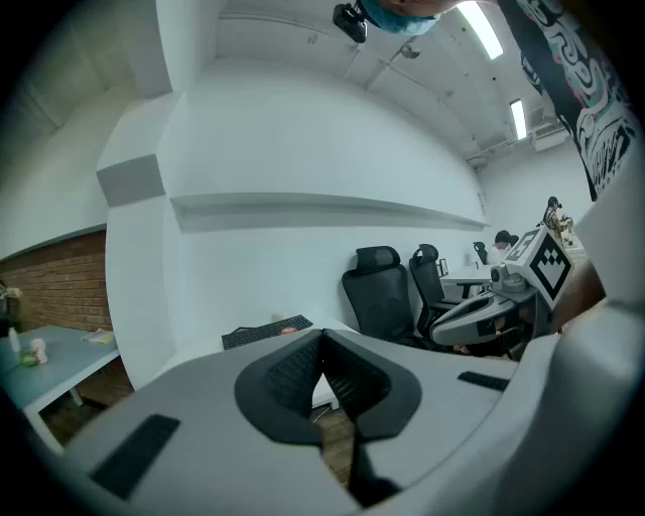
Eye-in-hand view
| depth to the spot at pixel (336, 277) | 104.0 cm. |
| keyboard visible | Yes. |
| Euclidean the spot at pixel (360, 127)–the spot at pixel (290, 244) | 115.7 cm. |
